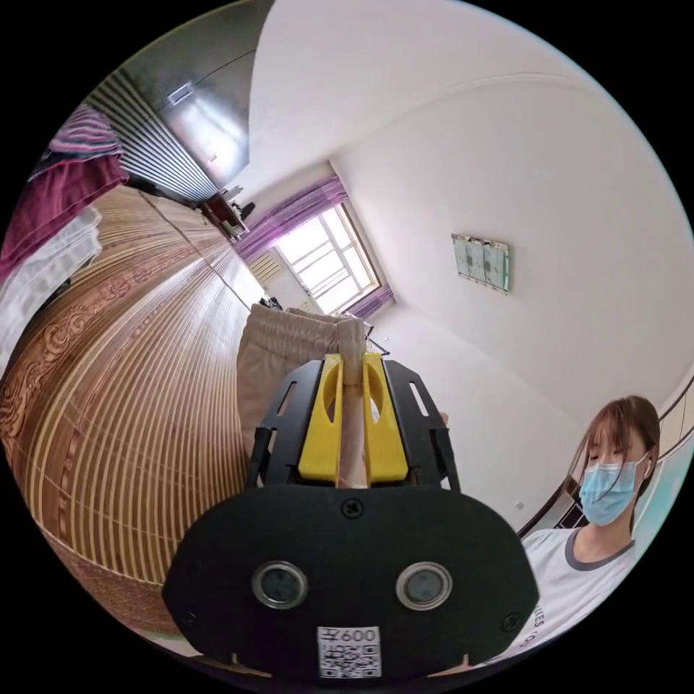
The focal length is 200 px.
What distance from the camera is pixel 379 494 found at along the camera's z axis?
0.052 metres

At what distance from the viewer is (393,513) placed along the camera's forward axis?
4.7cm

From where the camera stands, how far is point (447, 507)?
0.045 metres
